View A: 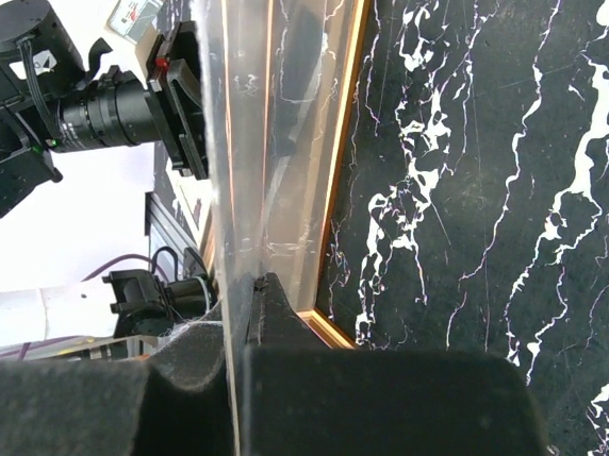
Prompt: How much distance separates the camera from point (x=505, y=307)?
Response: Estimated at 28.4 cm.

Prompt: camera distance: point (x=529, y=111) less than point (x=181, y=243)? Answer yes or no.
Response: Yes.

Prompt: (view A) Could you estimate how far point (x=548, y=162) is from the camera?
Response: 25.3 cm from the camera.

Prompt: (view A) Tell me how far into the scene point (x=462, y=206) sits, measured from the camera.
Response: Somewhere near 30.0 cm.

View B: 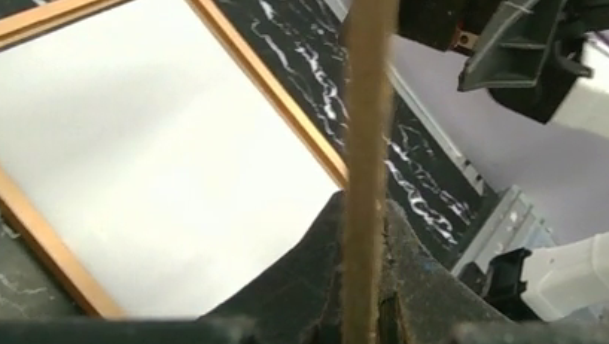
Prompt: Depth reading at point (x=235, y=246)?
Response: 67.8 cm from the camera.

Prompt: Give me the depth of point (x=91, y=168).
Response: I'd estimate 63.0 cm.

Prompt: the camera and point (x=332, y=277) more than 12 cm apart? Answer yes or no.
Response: No.

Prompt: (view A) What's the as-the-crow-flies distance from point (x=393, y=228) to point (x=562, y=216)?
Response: ~12.5 cm

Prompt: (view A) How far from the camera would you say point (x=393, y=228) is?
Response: Roughly 35.4 cm from the viewpoint.

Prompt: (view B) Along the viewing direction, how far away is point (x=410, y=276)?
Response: Around 9.2 cm.

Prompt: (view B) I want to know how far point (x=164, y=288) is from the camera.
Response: Point (x=164, y=288) sits about 61.9 cm away.

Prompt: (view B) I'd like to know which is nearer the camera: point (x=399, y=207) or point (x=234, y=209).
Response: Closer: point (x=234, y=209)

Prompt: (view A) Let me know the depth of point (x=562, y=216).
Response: The depth is 25.0 cm.

